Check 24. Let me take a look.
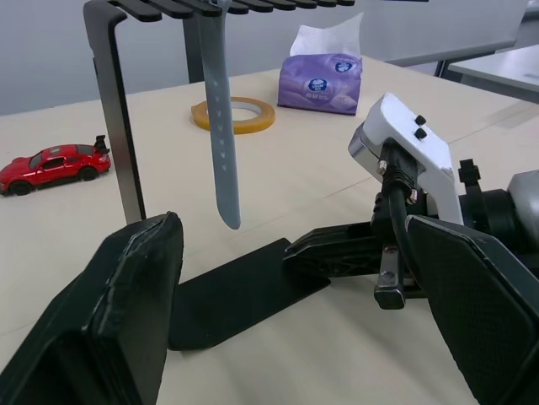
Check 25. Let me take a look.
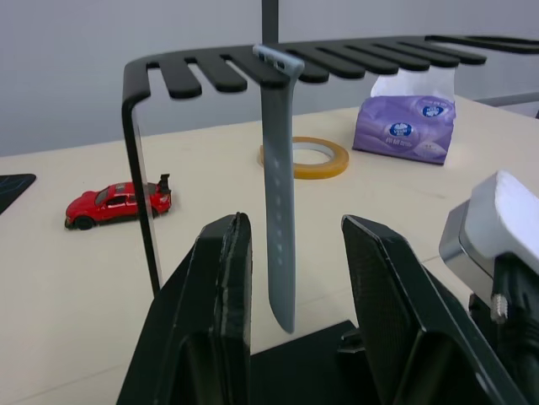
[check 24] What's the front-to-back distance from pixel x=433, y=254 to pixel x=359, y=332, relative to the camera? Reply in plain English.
How much farther pixel x=359, y=332 is than pixel x=433, y=254 from the camera: 12.9 cm.
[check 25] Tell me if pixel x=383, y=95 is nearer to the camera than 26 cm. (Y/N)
N.
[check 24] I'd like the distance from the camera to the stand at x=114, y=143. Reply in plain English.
The camera sees the stand at x=114, y=143 at a depth of 14.7 cm.
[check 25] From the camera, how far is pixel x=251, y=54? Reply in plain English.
The camera's distance to pixel x=251, y=54 comes out to 9.9 cm.
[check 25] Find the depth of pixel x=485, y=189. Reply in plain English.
Pixel x=485, y=189 lies at roughly 13.6 cm from the camera.
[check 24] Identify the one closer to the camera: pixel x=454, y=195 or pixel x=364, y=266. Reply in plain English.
Comparing pixel x=454, y=195 and pixel x=364, y=266, the smaller distance from the camera belongs to pixel x=454, y=195.
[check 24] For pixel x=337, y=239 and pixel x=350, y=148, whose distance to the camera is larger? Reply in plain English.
Between pixel x=337, y=239 and pixel x=350, y=148, the one lying at greater depth is pixel x=337, y=239.
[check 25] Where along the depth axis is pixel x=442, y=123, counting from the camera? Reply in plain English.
Pixel x=442, y=123 is at a depth of 42.5 cm.
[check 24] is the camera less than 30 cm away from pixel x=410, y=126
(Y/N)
Y.
